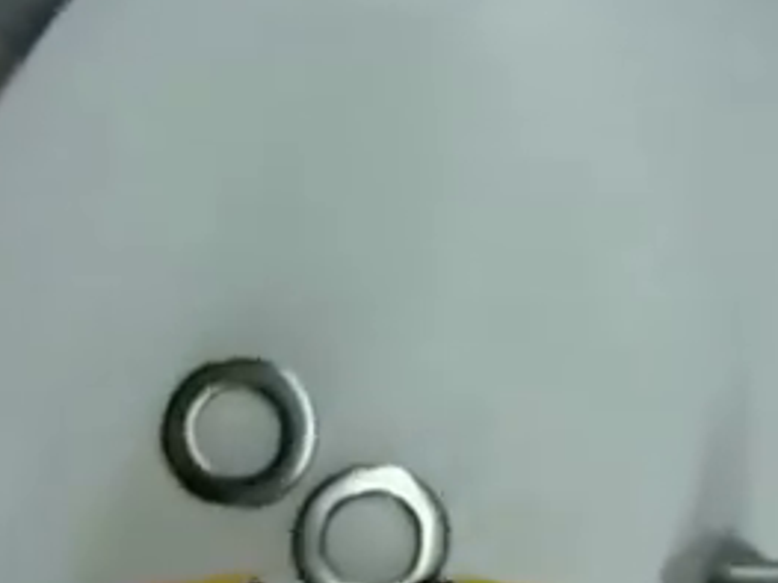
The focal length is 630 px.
- What's the distance from my viewpoint to the small washer seen at (241, 489)? In inches, please. Digits only.
= 5.3
- Can you estimate how wide the small washer seen at (241, 489) actually is? In inches, please. Digits only.
= 1.4
